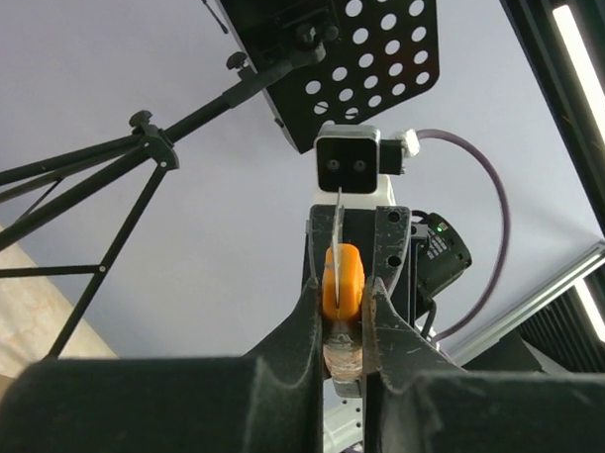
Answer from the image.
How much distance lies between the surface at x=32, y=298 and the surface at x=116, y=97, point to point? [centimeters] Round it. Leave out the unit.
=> 34
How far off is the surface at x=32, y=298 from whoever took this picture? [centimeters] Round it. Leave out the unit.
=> 65
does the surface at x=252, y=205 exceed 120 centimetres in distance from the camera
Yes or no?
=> no
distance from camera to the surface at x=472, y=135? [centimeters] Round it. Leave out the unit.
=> 81
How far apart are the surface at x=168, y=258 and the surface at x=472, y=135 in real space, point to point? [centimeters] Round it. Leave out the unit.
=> 62
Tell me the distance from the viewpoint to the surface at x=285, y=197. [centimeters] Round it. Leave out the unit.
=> 80
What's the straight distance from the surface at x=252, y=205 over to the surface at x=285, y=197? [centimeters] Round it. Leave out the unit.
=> 6
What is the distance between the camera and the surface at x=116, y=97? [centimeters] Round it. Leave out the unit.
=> 74
